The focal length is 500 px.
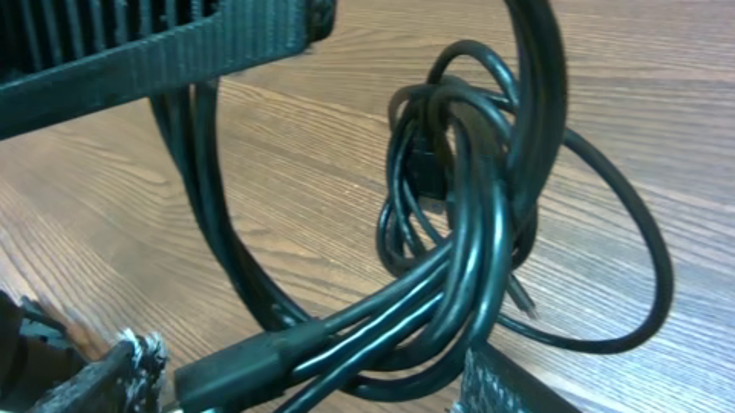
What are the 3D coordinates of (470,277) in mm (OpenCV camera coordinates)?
(22, 15, 110)

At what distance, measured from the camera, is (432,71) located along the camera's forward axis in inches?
19.92

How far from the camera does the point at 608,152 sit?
0.425 metres

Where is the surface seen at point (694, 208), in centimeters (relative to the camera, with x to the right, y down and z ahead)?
(23.4, 0.1, 38.1)

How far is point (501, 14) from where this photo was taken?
548 millimetres

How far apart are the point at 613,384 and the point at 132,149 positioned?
60.6cm

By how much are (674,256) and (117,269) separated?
529mm

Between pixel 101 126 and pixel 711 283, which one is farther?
pixel 101 126

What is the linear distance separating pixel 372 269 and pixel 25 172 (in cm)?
61.8

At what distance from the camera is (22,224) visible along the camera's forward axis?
2.147ft

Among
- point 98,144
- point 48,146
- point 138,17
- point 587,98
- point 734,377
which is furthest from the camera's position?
point 48,146

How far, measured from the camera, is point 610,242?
0.387 meters

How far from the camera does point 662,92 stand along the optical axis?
0.437 metres

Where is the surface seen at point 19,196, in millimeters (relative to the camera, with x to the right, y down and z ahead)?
(-523, -14, 693)

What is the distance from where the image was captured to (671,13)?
475 millimetres

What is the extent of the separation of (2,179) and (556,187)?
801 millimetres

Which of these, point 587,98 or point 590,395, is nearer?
point 590,395

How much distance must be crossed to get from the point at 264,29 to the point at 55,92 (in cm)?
4.1

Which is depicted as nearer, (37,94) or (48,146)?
(37,94)

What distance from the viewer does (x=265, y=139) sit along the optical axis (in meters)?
0.570

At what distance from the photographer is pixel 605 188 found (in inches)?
16.11

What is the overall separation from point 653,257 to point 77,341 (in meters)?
0.539

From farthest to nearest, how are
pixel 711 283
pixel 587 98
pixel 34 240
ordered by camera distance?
pixel 34 240
pixel 587 98
pixel 711 283
